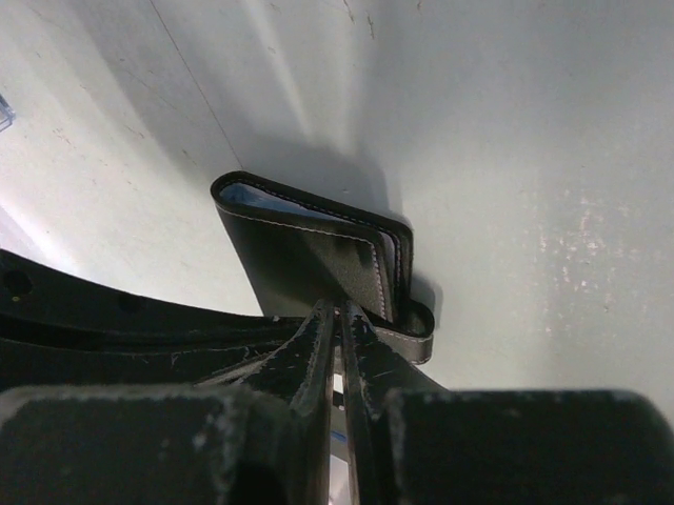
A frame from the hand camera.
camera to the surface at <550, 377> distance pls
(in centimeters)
Around 16.6 cm.
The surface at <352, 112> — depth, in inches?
I'd estimate 5.0 in.
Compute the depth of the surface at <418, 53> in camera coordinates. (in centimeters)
Close to 10.4 cm.
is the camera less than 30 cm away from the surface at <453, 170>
yes
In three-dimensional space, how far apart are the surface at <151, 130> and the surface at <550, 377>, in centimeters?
Estimated: 18.5 cm.
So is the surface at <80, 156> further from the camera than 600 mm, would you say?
no
